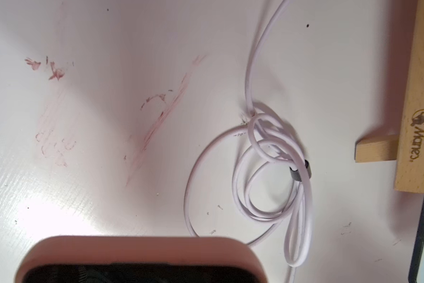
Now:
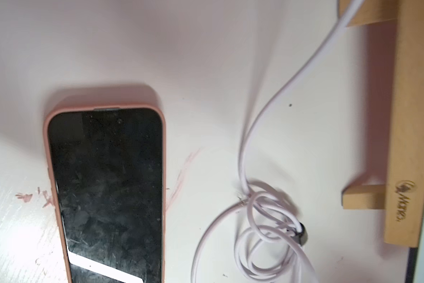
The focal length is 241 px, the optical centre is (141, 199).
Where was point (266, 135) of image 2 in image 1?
[278, 54]
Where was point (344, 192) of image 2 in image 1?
[358, 143]
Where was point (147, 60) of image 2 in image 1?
out of view
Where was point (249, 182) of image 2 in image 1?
[255, 103]
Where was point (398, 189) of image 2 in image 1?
[414, 121]
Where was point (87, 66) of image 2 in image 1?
out of view
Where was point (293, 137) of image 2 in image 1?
[307, 63]
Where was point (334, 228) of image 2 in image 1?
[343, 185]
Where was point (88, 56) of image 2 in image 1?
out of view
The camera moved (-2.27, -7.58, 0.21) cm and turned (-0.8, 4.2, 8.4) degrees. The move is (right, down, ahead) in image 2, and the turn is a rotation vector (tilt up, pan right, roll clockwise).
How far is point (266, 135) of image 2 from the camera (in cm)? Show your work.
In image 1: (278, 54)
Lens distortion: small, but non-square pixels can throw off triangulation
Estimated depth ≈ 19.4 cm
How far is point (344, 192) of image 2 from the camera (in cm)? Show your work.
In image 1: (358, 143)
Lens distortion: small
With the camera's turn undone = (358, 143) rotated by (0.8, -4.2, -8.4) degrees = (319, 115)
Disparity in y = 115 - 192 = -77 px
Pixels from centre = 115 - 199 = -84 px
Depth = (focal length × move down - pixels from centre × move ahead) / disparity = (241 × (-7.58) - (-84) × 0.21) / (-77) = (-1826.78 - (-17.64)) / (-77) = -1809.14 / (-77) = 23.5 cm
